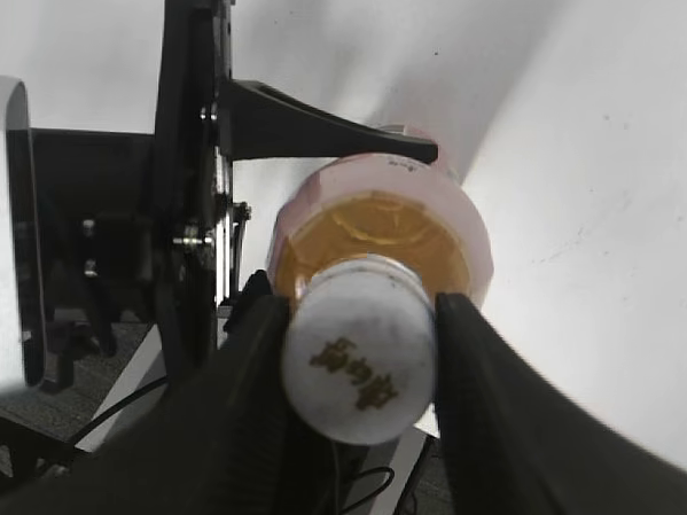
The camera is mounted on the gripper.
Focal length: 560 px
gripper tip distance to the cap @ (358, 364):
2 centimetres
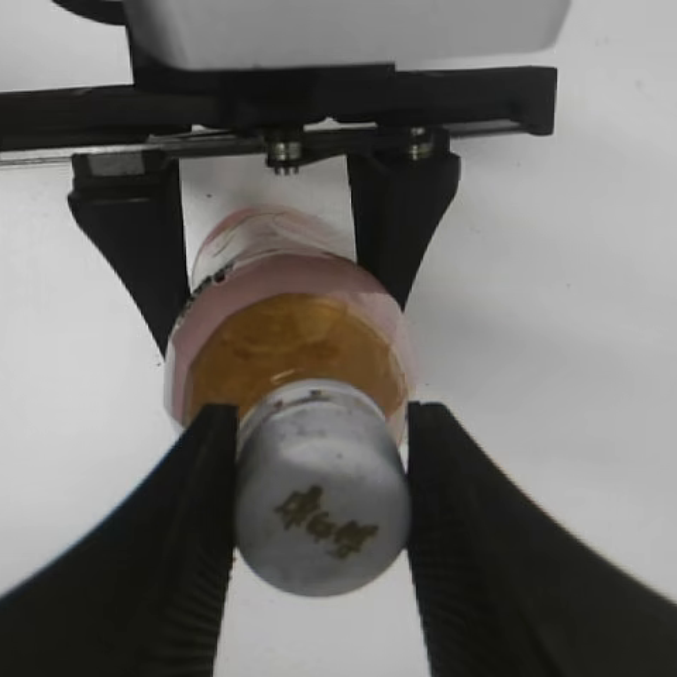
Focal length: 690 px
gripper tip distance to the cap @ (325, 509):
2 centimetres
